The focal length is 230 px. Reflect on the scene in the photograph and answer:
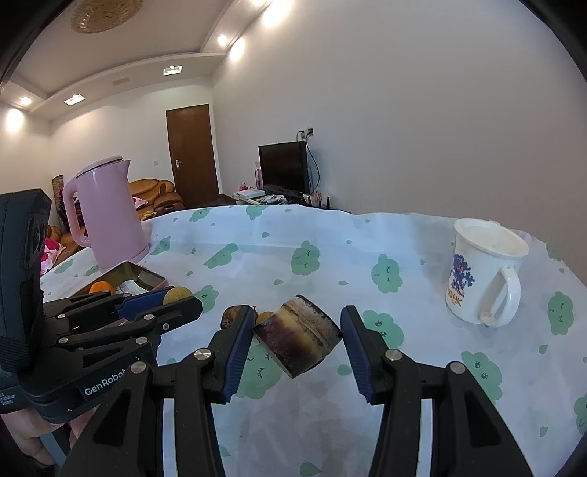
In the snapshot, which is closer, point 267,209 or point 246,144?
point 267,209

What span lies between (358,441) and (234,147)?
3.544m

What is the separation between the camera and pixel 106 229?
32.5 cm

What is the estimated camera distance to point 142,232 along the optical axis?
413 millimetres

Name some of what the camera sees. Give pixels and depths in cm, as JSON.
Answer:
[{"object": "sugarcane chunk", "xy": [298, 341], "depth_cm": 10.0}]

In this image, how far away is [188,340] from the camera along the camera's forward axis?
20.8 centimetres

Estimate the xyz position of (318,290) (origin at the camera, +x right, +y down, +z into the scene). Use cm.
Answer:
(2.8, 4.6, 27.7)

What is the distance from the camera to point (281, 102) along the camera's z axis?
5.975ft

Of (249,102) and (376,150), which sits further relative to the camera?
(249,102)

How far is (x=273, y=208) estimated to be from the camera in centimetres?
39.7

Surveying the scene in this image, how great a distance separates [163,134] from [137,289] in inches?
170.48

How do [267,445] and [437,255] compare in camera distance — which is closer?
[267,445]

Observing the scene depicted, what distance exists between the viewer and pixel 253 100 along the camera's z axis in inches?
87.63

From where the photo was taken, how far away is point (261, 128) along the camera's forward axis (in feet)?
7.477

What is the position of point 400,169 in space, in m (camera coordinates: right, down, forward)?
(0.603, -0.487, 1.147)

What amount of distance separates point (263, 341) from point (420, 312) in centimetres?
19.7

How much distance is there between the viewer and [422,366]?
0.232ft

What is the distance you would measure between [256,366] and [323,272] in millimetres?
169
